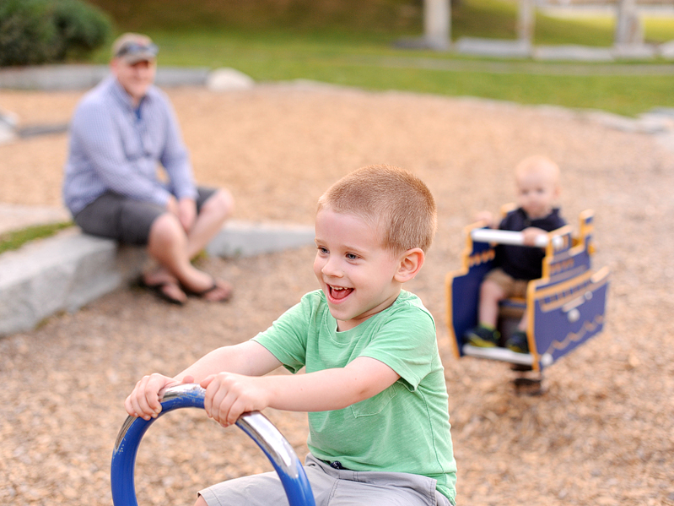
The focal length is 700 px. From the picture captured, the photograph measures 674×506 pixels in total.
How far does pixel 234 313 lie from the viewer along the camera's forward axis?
4418 millimetres

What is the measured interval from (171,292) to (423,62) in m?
13.4

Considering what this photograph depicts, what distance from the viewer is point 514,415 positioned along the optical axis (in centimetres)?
337

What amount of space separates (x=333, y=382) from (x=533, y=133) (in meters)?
8.26

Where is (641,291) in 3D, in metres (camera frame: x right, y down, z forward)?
(2.01, 0.25, 4.66)

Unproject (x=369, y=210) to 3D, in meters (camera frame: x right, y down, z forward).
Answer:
(0.07, -0.10, 1.62)

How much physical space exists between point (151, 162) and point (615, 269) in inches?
132

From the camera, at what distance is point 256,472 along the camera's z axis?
2899 millimetres

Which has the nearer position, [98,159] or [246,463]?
[246,463]

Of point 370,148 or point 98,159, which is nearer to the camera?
point 98,159

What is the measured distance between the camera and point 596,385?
11.7ft

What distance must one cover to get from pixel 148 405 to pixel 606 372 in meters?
2.86

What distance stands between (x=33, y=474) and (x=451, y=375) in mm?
2104

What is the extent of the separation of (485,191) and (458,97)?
552 centimetres

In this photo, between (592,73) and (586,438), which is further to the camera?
(592,73)

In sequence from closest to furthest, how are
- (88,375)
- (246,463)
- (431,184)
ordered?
(246,463)
(88,375)
(431,184)

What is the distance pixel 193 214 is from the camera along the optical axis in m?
4.65

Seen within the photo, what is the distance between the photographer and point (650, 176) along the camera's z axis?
24.4ft

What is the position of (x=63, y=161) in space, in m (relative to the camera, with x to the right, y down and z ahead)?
(-2.83, -0.94, 7.26)

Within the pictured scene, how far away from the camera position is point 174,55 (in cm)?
1609

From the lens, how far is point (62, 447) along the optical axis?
2877 mm

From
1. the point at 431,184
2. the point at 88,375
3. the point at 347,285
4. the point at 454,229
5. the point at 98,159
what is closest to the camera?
the point at 347,285

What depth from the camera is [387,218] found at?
163 cm
